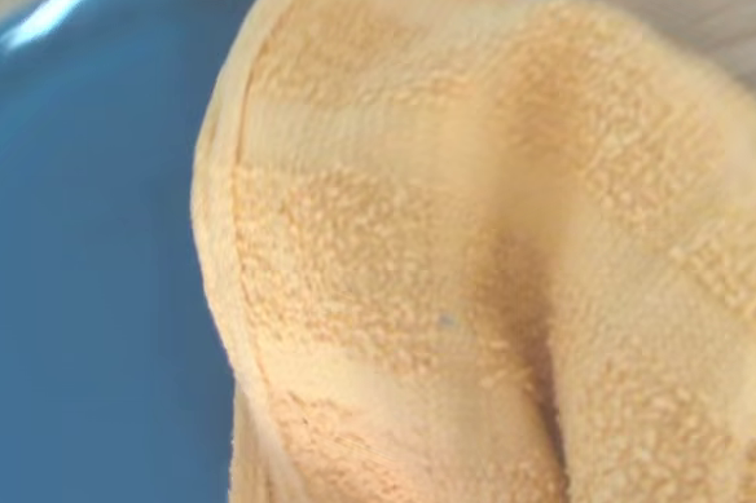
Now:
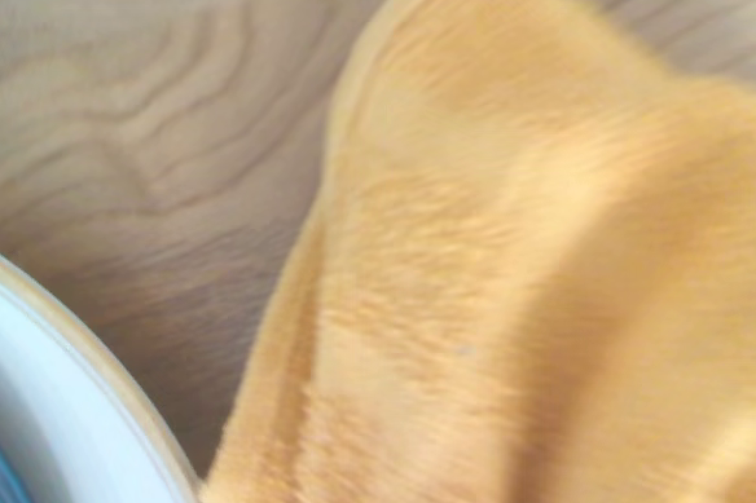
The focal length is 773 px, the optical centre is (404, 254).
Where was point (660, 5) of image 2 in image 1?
out of view
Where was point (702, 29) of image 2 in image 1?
out of view
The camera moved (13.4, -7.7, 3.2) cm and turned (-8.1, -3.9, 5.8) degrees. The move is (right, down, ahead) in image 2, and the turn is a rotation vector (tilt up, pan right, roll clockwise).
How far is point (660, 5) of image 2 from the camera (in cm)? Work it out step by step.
Match in image 1: out of view, so can't triangulate
Estimated depth ≈ 18.9 cm
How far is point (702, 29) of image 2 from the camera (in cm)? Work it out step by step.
Match in image 1: out of view, so can't triangulate
Estimated depth ≈ 18.9 cm
